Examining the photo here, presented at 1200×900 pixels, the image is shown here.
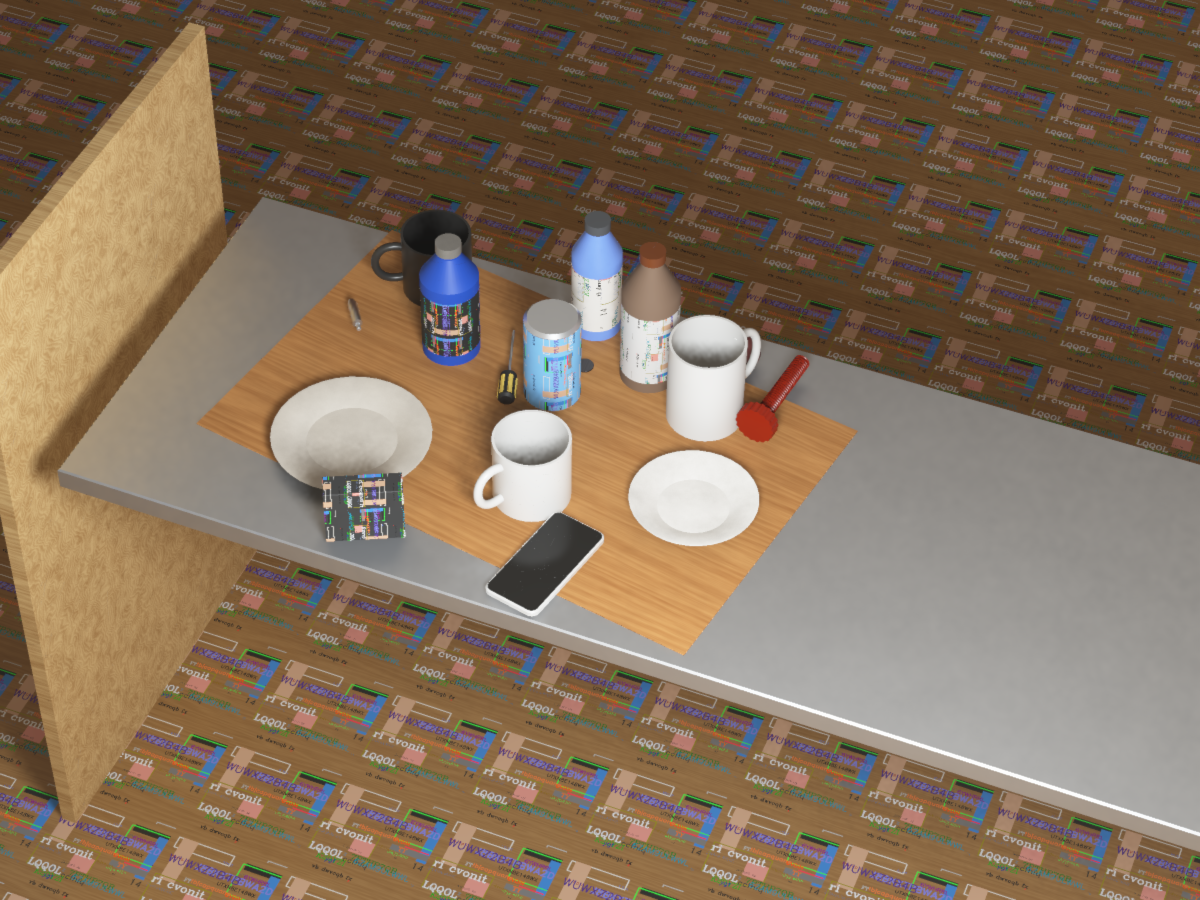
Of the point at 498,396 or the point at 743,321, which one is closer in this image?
the point at 498,396

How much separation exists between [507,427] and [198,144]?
604 mm

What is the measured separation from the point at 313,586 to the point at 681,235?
91.6 centimetres

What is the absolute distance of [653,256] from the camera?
316.0 cm

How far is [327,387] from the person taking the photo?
3.26 m

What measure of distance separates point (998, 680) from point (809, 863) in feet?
2.43

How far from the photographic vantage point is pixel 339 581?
398.1cm

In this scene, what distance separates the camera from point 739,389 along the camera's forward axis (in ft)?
10.49

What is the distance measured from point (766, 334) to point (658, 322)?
1157 mm

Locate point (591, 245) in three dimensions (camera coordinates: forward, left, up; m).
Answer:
(3.250, 0.010, 0.234)

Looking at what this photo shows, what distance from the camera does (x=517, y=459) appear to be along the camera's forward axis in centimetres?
318.4

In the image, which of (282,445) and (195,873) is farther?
(195,873)

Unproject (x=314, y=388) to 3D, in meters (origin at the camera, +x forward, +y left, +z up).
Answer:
(3.258, 0.328, 0.071)

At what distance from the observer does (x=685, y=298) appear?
439.6 centimetres

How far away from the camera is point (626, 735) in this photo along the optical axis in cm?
379.8

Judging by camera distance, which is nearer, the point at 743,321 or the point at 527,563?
the point at 527,563

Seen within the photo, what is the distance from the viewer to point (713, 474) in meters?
3.18
